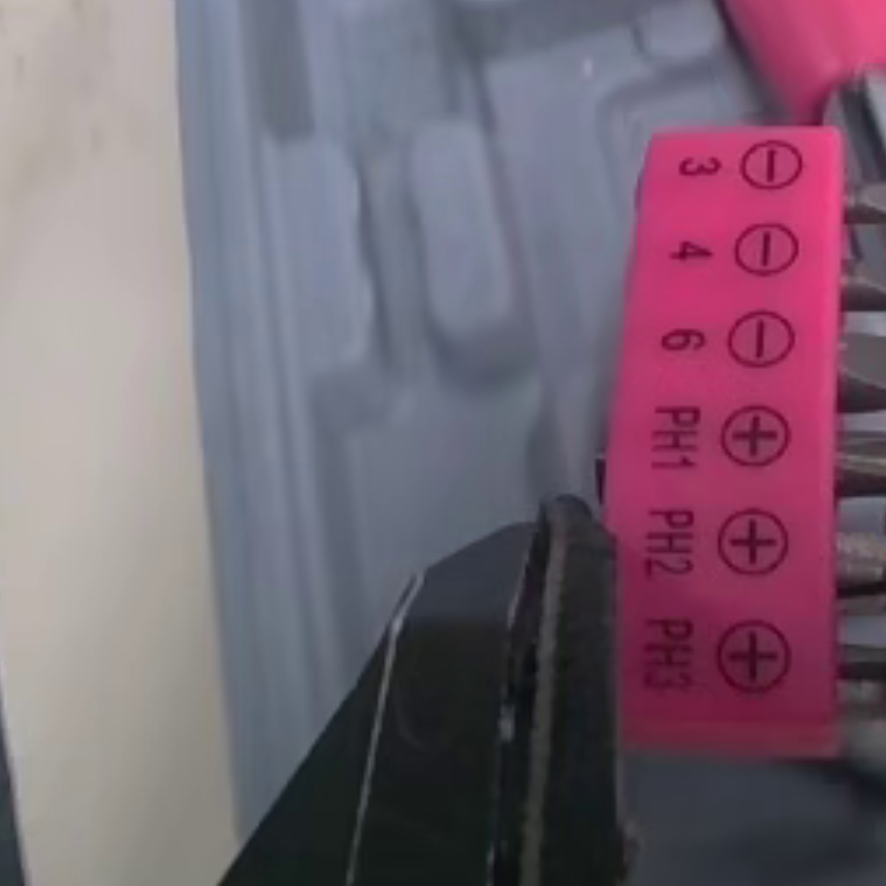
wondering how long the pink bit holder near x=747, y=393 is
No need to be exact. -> 2 inches
